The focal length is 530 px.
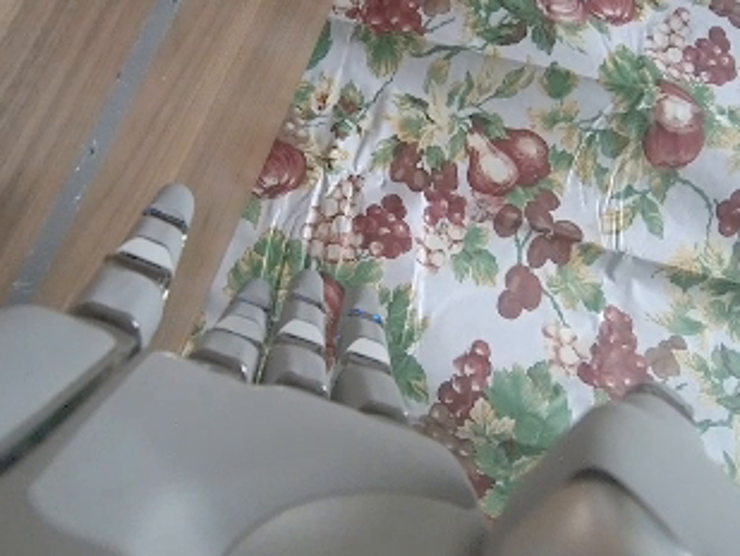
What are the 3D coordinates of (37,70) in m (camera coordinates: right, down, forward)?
(-0.119, -0.069, 0.196)

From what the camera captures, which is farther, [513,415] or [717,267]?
[717,267]

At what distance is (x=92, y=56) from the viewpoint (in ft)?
0.73

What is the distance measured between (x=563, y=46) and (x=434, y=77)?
0.14 m

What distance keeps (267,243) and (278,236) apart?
13mm

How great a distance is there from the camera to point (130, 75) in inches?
9.93

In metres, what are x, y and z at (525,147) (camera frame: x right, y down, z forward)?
(0.164, -0.126, 0.546)

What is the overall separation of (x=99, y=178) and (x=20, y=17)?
0.09 m

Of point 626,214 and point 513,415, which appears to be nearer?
point 513,415

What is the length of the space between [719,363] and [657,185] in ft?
0.58

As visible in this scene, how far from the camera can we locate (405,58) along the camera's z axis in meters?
0.56

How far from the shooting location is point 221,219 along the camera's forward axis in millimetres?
457

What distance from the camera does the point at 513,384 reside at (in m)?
0.48

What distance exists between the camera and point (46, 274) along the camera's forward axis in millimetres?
248

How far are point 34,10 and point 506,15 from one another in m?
0.47

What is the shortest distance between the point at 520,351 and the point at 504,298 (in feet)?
0.16

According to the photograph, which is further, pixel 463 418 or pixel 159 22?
pixel 463 418

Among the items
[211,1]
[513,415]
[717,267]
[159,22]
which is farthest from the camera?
[717,267]

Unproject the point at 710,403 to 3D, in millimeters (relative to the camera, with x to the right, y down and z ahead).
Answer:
(331, 113, 504)

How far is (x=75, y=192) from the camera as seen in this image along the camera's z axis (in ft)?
0.81

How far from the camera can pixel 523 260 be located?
0.53 meters

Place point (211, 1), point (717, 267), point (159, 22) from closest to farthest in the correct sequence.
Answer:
point (159, 22), point (211, 1), point (717, 267)

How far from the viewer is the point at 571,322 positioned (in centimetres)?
51.8
